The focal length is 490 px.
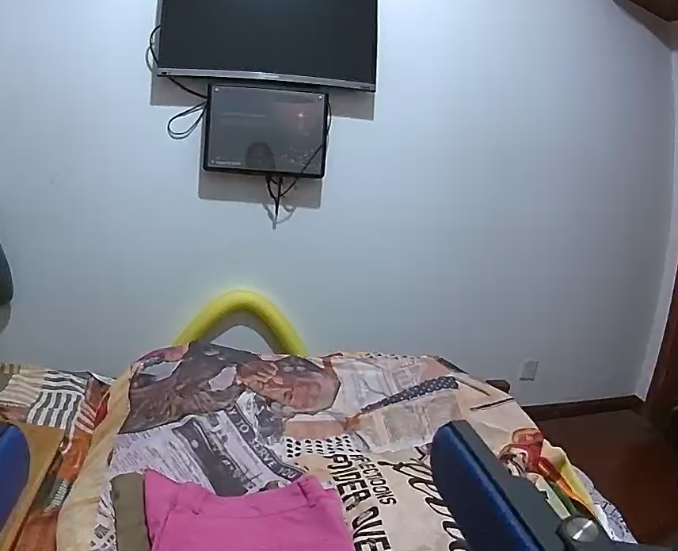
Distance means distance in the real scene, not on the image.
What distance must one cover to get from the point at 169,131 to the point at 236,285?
587 millimetres

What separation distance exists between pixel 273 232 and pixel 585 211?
4.582 feet

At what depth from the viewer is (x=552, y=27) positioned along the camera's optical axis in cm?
177.9

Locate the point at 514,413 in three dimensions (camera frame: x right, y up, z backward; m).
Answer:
(0.353, -0.260, -0.885)

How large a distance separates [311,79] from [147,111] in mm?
565

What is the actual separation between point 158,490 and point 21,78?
1.542 metres

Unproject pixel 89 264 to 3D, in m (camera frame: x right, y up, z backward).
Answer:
(-0.864, 0.043, -1.543)

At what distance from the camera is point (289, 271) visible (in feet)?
5.652

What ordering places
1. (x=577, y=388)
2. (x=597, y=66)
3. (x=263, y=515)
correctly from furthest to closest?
(x=577, y=388), (x=597, y=66), (x=263, y=515)

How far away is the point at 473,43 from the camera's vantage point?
1.710 meters

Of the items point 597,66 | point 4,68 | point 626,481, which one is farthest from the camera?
point 597,66

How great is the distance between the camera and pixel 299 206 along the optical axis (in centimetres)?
168.2

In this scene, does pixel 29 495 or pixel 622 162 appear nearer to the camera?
pixel 29 495

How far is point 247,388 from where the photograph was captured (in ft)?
2.928

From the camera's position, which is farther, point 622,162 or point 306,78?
point 622,162

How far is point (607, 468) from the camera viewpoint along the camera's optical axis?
175.6 centimetres

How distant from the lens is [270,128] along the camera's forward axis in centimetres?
152.8

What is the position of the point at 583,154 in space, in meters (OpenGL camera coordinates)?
(1.110, 0.524, -1.929)

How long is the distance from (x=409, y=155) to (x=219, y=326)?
92.2 centimetres

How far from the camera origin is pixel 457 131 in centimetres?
176.5

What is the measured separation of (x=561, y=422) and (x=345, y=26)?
6.500ft

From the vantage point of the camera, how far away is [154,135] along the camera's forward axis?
4.981ft

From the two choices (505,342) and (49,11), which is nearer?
(49,11)
